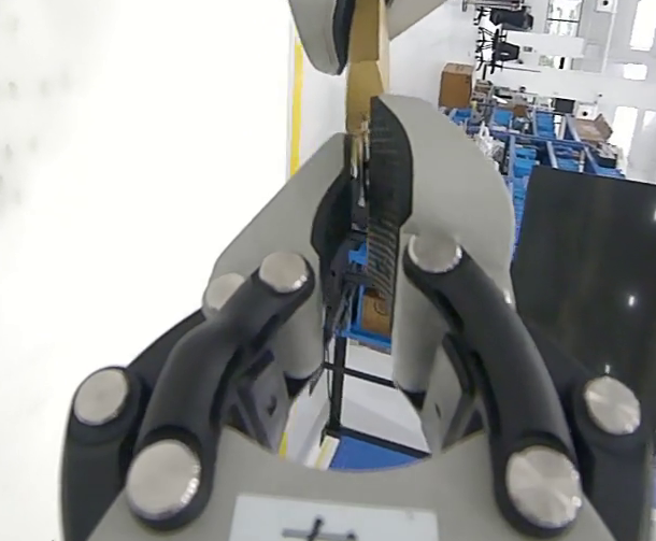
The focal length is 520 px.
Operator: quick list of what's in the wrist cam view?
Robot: A grey and black two-finger gripper, a gold-coloured item at its fingertips, a dark flat panel, a bright white surface, blue racking and a cardboard box.
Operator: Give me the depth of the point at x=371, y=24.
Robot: 12.6 cm
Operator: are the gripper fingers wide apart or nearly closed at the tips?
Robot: They're nearly closed at the tips.
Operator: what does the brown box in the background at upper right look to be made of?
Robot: cardboard
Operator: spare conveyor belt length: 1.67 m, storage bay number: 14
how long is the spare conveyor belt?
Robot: The spare conveyor belt is 1.67 m long.
